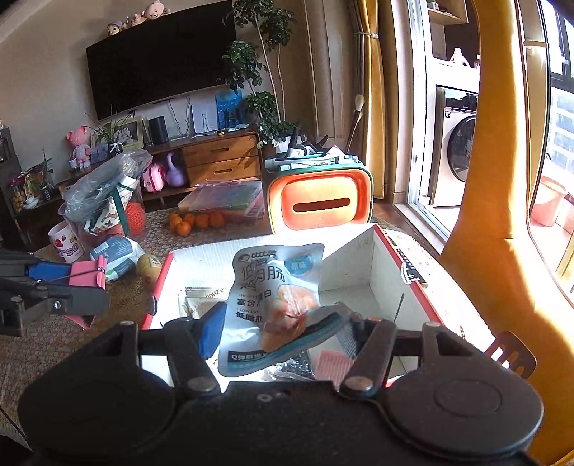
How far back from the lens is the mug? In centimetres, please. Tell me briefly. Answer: Roughly 52.1cm from the viewpoint.
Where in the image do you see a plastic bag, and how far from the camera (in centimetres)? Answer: (104, 190), 49.1cm
